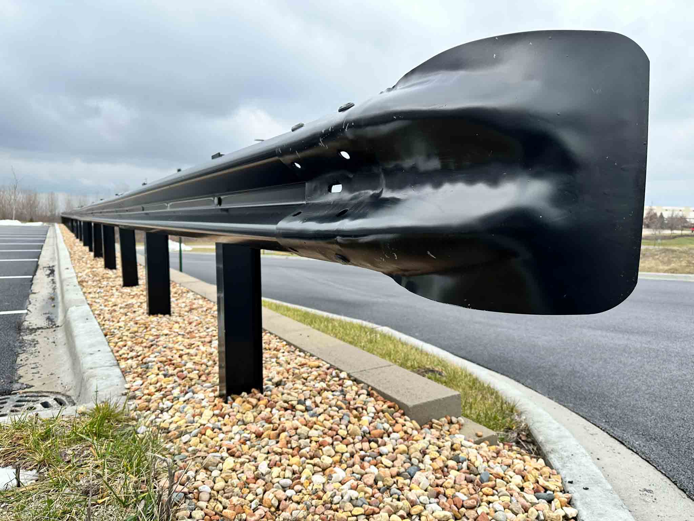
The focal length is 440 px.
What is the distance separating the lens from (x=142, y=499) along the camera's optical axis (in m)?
1.55

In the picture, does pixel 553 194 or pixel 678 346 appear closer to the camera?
pixel 553 194

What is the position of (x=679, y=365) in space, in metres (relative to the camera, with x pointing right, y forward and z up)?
(3.15, 4.19, -0.99)

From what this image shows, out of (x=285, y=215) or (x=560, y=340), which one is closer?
(x=285, y=215)

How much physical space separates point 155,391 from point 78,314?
93.4 inches

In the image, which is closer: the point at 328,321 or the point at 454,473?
the point at 454,473

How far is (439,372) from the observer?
11.6ft

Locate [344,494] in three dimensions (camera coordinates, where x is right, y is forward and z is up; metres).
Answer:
(-0.01, 1.81, -0.96)

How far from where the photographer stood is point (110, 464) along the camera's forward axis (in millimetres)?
1715

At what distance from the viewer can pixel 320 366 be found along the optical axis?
324 cm

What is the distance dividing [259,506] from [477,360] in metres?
3.05

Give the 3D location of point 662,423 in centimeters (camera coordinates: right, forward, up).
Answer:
(205, 287, -106)

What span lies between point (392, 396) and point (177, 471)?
1.26 meters

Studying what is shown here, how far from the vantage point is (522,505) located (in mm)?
1813

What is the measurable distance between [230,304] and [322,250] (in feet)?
4.42

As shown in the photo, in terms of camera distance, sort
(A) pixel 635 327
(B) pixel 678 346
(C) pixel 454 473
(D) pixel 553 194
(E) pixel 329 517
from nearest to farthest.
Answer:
(D) pixel 553 194, (E) pixel 329 517, (C) pixel 454 473, (B) pixel 678 346, (A) pixel 635 327

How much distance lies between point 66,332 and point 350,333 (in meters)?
2.89

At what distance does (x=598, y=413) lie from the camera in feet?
9.93

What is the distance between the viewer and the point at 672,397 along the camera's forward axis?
11.0 feet

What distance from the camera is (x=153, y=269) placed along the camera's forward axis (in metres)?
4.84

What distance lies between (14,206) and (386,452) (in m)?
75.9

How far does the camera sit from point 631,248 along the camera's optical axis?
3.13 feet

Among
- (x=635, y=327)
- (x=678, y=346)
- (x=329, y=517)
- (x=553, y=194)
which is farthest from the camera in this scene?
(x=635, y=327)
